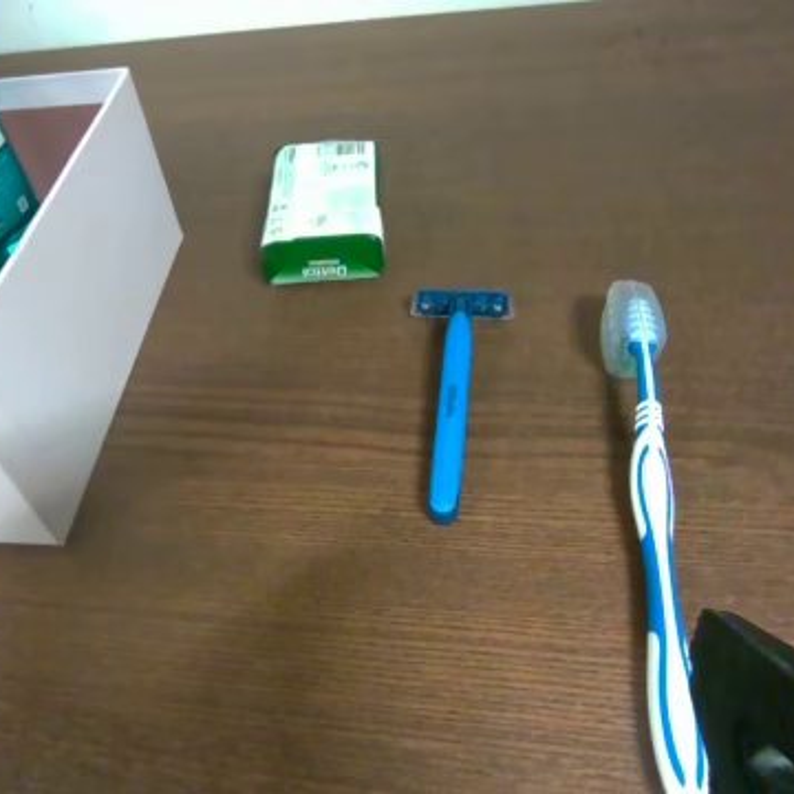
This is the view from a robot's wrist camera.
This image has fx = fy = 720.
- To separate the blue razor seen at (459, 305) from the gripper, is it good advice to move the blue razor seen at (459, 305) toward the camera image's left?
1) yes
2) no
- 2
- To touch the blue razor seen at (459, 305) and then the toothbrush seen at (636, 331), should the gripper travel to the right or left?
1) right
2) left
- 1
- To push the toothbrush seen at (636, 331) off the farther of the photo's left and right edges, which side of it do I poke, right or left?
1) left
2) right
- 2
